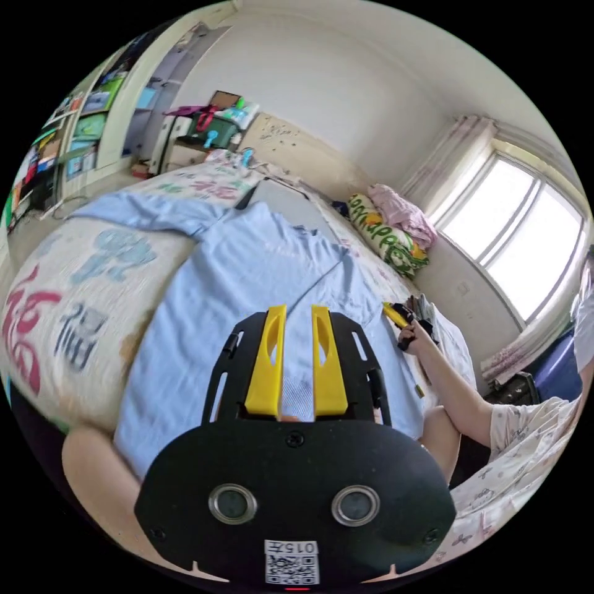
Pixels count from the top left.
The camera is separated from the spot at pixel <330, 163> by 8 feet.
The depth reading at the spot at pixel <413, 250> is 7 feet.
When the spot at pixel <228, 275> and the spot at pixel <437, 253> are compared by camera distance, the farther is the spot at pixel <437, 253>.
